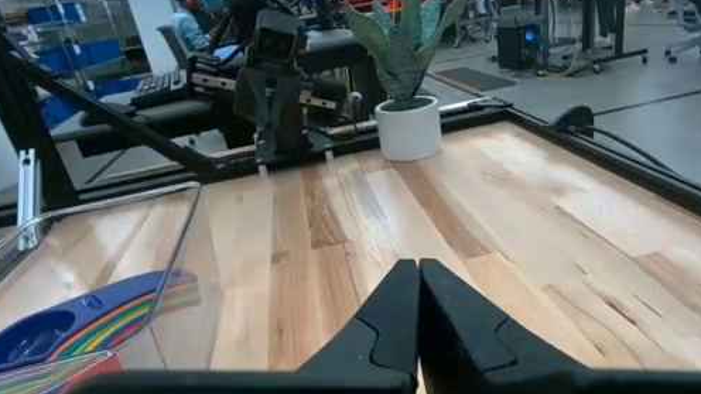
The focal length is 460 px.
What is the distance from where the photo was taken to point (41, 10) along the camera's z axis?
447.7 centimetres

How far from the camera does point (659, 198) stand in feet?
1.497

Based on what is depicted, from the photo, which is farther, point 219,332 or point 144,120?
point 144,120

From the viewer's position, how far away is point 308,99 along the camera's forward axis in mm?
585

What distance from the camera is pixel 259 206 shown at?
0.631 m

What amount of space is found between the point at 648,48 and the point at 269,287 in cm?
565.8

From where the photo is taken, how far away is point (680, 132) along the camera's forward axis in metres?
3.061

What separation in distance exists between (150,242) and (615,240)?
0.524 metres

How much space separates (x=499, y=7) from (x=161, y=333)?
5.404 meters

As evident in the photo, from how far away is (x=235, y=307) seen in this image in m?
0.421

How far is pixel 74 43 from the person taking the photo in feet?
15.090

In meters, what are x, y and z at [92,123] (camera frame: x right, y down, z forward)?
(-0.550, -0.157, 1.006)

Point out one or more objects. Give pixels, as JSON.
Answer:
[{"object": "person", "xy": [187, 4]}]

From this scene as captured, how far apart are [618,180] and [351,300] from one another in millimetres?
345

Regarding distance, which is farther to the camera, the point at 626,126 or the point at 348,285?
the point at 626,126

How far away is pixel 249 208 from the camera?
24.89 inches

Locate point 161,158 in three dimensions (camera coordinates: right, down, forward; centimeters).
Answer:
(-37.2, -7.5, 92.7)

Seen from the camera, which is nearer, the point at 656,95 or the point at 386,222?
the point at 386,222
